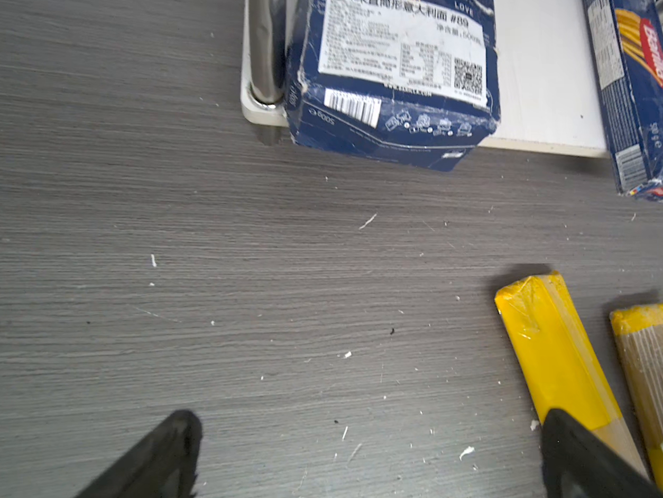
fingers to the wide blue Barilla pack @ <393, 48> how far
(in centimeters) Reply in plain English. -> Right now, the wide blue Barilla pack @ <393, 48> is 21.6 centimeters from the gripper tips.
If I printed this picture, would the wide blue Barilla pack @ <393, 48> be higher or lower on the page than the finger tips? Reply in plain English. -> The wide blue Barilla pack @ <393, 48> is higher in the picture.
